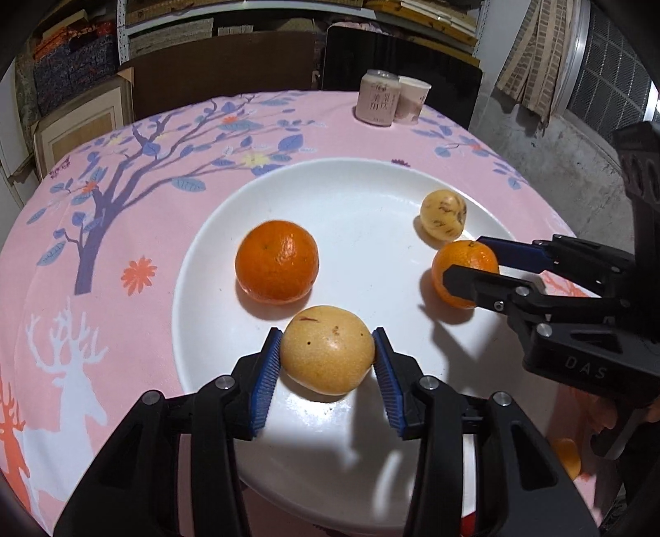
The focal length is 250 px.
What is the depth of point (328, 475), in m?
0.092
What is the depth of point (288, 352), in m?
0.103
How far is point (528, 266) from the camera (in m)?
0.128
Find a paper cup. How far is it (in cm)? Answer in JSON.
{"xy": [413, 90], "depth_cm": 32.7}
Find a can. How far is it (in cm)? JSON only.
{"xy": [379, 86], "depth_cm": 30.5}
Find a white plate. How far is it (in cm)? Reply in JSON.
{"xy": [331, 463], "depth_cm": 9.7}
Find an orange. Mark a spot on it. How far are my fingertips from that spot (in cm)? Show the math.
Where the fingertips would meet: at (325, 338), depth ≈ 13.1 cm
Orange: at (276, 265), depth ≈ 12.1 cm
Ahead = object depth − fingertip depth = 12.1 − 13.1 = -1.0 cm
Right of the fingertips ≈ -2.4 cm
Down from the fingertips ≈ -3.8 cm
Straight-line distance = √(ahead² + right² + down²) = √((-1.0)² + (-2.4)² + (-3.8)²) = 4.6 cm
